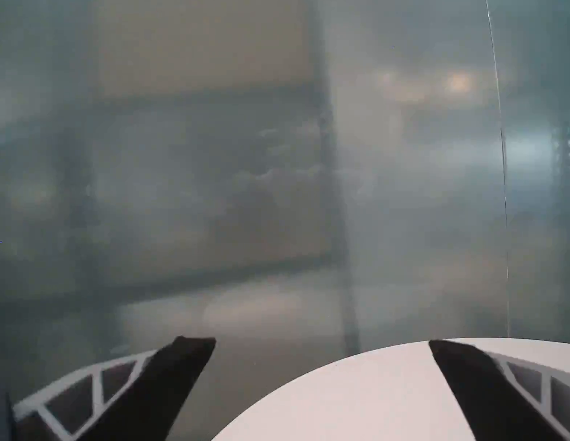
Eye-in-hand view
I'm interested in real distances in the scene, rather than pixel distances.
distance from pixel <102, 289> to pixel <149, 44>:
560 mm
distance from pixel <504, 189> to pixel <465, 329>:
404 mm
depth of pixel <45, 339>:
794 mm
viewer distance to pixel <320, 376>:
705 mm
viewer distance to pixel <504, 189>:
897 mm
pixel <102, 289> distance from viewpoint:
805 mm
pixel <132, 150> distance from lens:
795 mm
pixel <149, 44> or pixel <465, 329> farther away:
pixel <465, 329>
